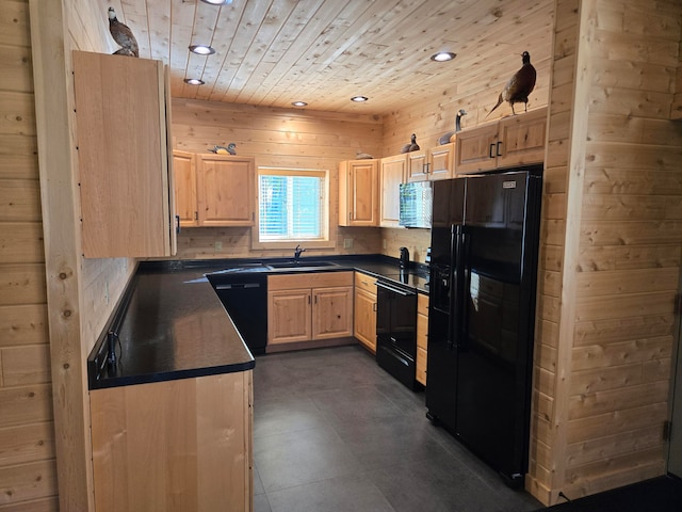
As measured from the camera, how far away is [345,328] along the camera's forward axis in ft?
16.2

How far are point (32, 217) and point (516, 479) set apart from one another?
2584mm

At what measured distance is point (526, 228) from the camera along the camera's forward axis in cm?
230

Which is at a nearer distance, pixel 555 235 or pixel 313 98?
pixel 555 235

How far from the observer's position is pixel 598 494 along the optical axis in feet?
7.95

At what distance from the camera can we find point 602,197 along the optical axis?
7.43 ft

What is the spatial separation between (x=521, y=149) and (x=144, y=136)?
2001mm

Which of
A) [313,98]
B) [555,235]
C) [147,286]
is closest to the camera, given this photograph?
[555,235]

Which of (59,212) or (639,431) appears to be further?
(639,431)

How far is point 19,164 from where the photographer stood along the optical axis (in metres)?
1.39

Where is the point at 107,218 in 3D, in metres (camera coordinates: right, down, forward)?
(-0.85, -0.14, 1.62)

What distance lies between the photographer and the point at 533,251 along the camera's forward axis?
7.64 ft

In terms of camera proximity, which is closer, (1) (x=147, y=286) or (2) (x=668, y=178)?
(2) (x=668, y=178)

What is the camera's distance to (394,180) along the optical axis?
4602 millimetres

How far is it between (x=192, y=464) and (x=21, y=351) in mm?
753

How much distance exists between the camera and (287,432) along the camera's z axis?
9.90ft

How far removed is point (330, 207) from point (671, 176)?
142 inches

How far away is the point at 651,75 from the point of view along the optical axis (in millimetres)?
2301

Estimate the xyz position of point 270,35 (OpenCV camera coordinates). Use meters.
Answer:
(-0.47, -1.45, 2.91)

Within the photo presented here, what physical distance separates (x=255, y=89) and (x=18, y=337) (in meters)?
3.40

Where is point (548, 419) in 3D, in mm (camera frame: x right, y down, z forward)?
(1084, 856, 2314)

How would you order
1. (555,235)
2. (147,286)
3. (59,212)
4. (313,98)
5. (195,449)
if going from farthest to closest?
(313,98)
(147,286)
(555,235)
(195,449)
(59,212)

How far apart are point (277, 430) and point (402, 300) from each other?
147cm
